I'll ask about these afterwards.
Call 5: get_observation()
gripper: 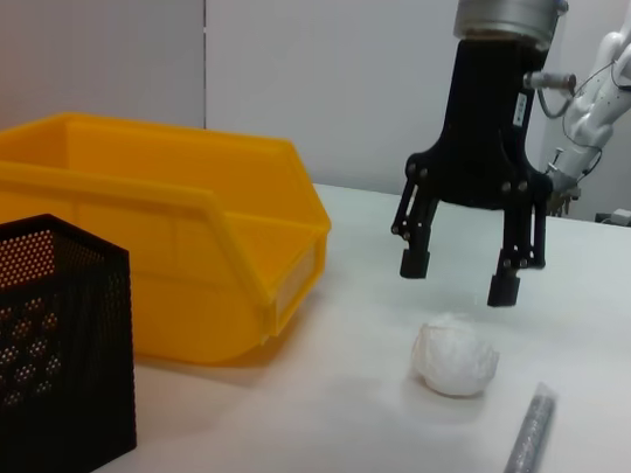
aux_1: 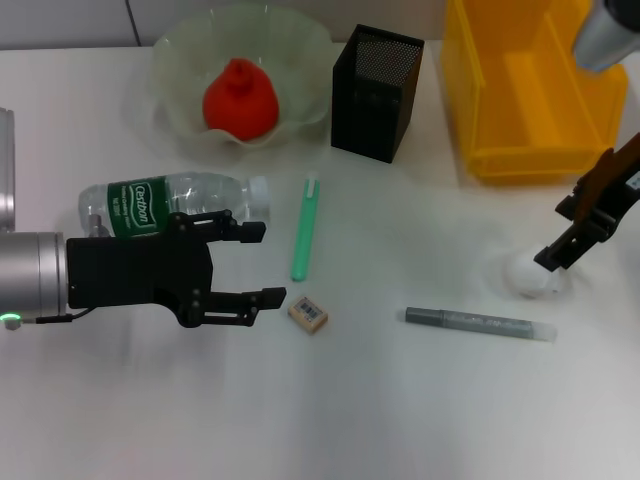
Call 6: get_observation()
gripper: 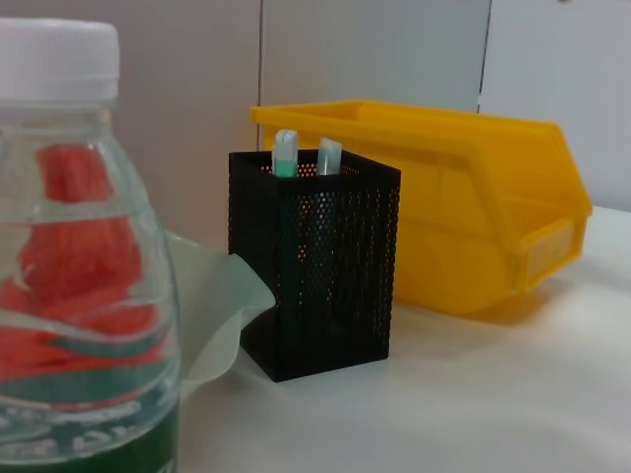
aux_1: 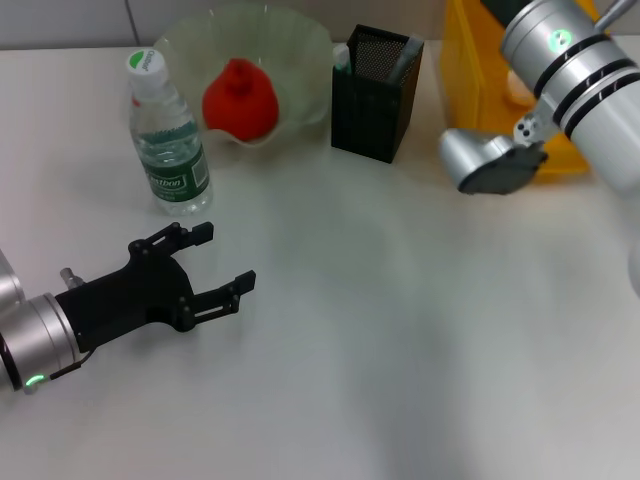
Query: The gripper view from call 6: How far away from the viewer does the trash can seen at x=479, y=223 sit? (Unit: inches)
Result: 17.2 inches
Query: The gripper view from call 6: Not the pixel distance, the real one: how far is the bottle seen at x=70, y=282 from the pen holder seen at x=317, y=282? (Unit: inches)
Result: 8.3 inches
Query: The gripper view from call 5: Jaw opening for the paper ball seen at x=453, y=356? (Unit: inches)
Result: 2.0 inches
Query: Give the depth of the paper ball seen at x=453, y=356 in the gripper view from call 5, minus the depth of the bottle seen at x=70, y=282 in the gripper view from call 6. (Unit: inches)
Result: 10.0 inches
